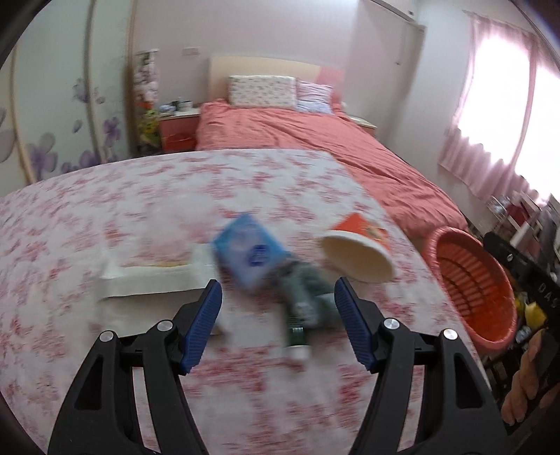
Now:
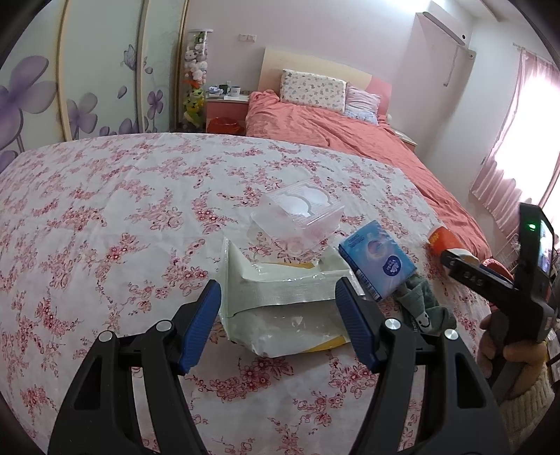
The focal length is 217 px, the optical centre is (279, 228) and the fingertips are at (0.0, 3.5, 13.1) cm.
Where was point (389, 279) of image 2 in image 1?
[254, 269]
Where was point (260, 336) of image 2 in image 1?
[112, 321]
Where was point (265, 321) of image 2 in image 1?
[112, 310]
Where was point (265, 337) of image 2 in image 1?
[116, 322]
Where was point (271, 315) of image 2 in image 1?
[119, 304]
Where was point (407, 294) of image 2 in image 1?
[281, 283]
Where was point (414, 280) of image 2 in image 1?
[295, 268]
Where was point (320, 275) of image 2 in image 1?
[164, 271]
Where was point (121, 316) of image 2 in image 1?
[55, 318]
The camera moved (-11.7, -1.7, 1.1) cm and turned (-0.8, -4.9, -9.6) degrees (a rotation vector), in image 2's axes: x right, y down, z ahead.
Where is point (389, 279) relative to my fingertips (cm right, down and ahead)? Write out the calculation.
In image 1: (254, 269)
Lens distortion: too large to triangulate
Depth: about 18.3 cm
Right of the camera: about 10.5 cm
Down from the camera: about 4.9 cm
Offset = (right, down, depth) - fingertips = (10.5, 4.9, 18.3) - (0.0, 3.5, 13.1) = (10.5, 1.4, 5.2) cm
Would the fingertips close on that exact spot? no
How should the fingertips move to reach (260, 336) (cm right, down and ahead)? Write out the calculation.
In image 1: (112, 321)
Lens distortion: too large to triangulate
Depth: about 11.9 cm
Right of the camera: about -1.1 cm
Down from the camera: about 6.5 cm
Offset = (right, down, depth) - fingertips = (-1.1, 6.5, 11.9) - (0.0, 3.5, 13.1) = (-1.1, 3.0, -1.2) cm
Would the fingertips close on that exact spot? no
